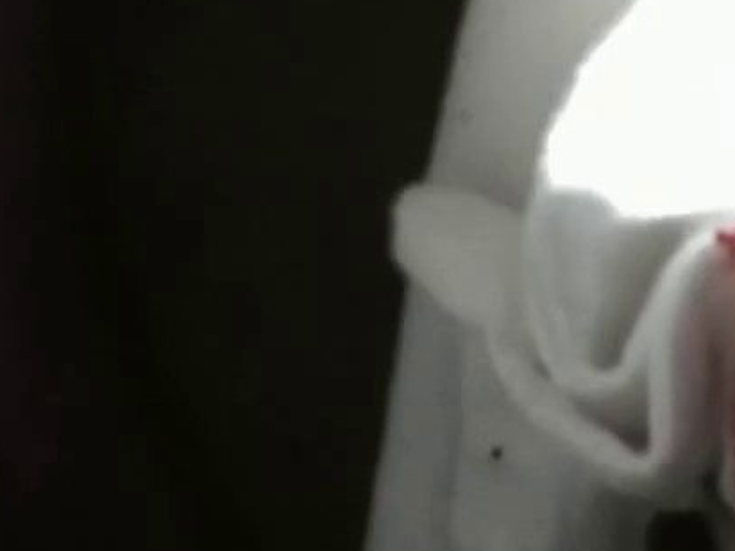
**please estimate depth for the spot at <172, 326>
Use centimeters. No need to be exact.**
It's about 18 cm away.

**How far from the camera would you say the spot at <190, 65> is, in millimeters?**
Its depth is about 171 mm.

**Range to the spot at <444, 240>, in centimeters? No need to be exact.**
15 cm from the camera.

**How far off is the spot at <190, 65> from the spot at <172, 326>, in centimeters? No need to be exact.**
Around 3 cm, point to point.

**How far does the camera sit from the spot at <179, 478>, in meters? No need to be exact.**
Approximately 0.18 m.

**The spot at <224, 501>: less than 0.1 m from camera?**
no

